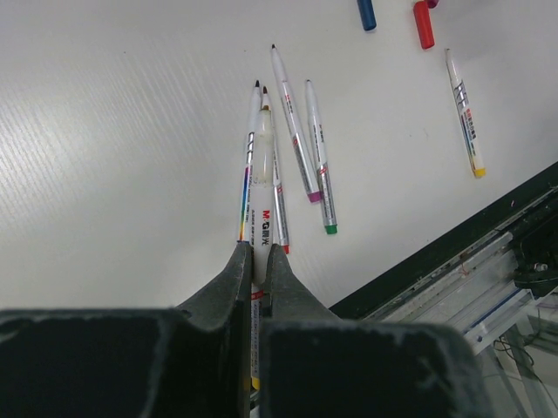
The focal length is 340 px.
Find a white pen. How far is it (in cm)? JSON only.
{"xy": [289, 108], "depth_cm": 27.5}
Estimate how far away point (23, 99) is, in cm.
22.1
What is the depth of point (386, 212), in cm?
30.8
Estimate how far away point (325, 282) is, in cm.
28.7
